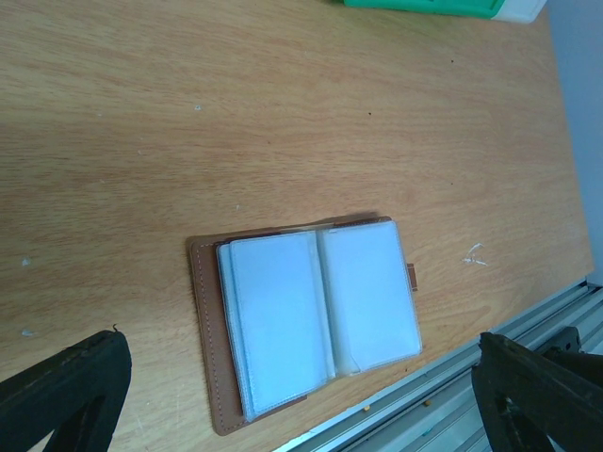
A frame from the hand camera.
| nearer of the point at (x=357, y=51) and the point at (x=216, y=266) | point at (x=216, y=266) |
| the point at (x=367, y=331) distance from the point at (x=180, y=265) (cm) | 12.6 |
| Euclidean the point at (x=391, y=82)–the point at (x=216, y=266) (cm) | 22.9 |
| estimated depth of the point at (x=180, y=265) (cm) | 19.2 |
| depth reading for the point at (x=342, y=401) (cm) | 24.6 |
